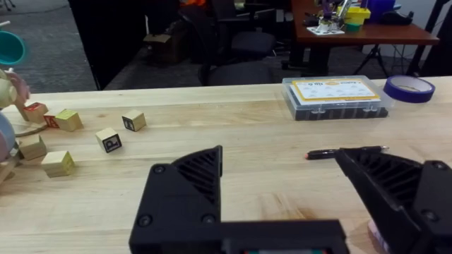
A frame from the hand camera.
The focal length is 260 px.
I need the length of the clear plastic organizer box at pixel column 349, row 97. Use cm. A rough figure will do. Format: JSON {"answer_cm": 20}
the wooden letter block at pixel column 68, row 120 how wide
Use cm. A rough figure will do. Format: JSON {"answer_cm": 4}
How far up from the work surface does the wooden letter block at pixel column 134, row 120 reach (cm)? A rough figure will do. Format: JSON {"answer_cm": 3}
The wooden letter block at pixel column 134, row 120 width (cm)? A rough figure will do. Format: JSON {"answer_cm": 4}
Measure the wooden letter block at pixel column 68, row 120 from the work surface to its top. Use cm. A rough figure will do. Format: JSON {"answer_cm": 3}
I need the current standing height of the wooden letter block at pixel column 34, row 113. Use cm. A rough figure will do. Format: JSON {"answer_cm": 3}
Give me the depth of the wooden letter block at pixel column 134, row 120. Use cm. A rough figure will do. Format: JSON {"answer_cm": 47}
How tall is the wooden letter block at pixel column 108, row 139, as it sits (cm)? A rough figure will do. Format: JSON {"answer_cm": 3}
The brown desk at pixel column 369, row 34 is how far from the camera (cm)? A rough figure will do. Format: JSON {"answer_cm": 142}
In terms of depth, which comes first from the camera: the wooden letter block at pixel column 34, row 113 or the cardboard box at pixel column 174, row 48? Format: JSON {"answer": "wooden letter block"}
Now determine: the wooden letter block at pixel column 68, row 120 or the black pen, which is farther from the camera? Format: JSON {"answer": "wooden letter block"}
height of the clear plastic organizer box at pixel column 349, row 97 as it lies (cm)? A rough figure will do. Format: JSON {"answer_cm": 4}
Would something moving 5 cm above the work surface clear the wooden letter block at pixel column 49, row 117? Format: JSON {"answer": true}
